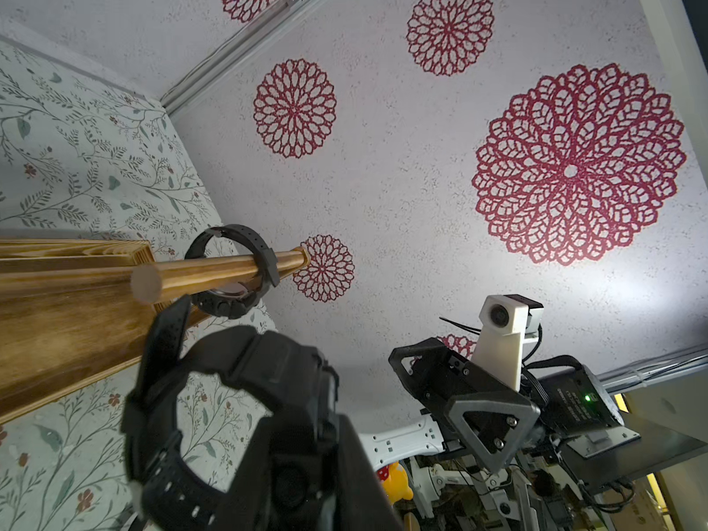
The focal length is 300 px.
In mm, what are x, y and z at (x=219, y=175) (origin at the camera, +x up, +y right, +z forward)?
(225, -361, 749)

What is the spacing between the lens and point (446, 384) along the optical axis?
34.8 centimetres

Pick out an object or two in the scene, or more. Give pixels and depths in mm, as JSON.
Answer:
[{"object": "round bar", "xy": [164, 279], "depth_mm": 132}, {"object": "held watch", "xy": [228, 414], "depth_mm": 453}]

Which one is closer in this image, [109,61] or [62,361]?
[62,361]

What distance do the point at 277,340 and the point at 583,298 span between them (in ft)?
2.77

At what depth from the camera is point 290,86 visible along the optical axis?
69.4cm

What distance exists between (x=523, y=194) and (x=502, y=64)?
0.26 meters

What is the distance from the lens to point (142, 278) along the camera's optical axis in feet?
0.42

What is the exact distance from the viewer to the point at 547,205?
2.347 feet

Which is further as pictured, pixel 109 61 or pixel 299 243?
pixel 299 243

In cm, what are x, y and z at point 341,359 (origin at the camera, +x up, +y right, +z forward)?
(-24.6, -4.1, 83.7)

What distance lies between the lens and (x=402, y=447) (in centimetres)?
57.6

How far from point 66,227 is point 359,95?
2.012 feet

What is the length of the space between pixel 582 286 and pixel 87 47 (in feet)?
3.50

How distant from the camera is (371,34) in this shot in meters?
0.66

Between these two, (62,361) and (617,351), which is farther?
(617,351)

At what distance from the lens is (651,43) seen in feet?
2.11

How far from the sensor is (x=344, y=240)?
2.515 ft
